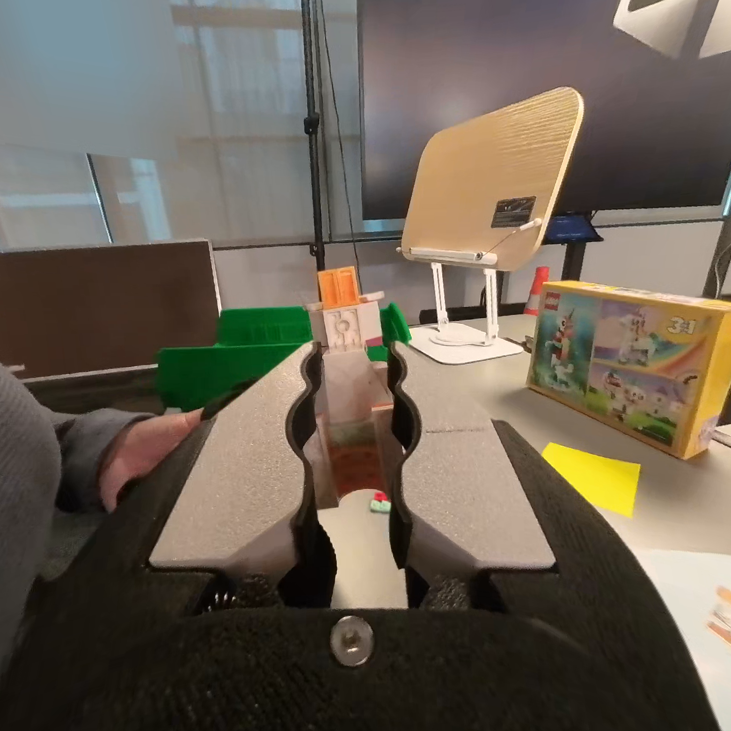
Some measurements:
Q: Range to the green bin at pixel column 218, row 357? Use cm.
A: Around 40.9 cm.
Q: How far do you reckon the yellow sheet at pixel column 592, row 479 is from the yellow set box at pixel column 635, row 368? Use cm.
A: Roughly 13.0 cm in a straight line.
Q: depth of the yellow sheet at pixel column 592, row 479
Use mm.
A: I'd say 338 mm.
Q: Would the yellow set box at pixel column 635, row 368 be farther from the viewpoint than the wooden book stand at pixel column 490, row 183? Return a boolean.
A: false
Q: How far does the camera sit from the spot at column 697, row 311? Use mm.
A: Maybe 333 mm.
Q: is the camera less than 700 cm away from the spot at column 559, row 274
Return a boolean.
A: true
